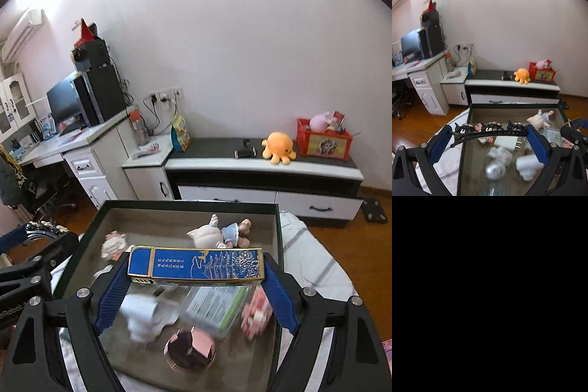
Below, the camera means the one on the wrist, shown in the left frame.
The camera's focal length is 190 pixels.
[request] Check which of the pig doll at <219, 233> and the open box at <278, 241> is farther from the camera.
Options: the open box | the pig doll
[reply] the pig doll
[request] I'm about to grab the blue-and-gold case at <196, 263>. How wide is it? Use cm.
[reply] 2.1 centimeters
